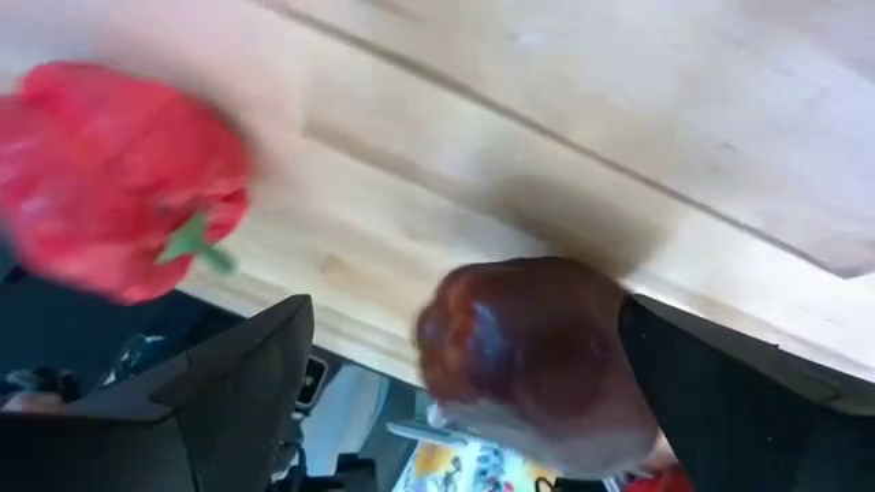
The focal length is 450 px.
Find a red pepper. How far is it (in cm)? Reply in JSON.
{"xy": [126, 161], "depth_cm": 12.0}
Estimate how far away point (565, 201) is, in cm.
13.9
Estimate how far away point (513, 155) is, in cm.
13.0
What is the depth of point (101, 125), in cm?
12.3
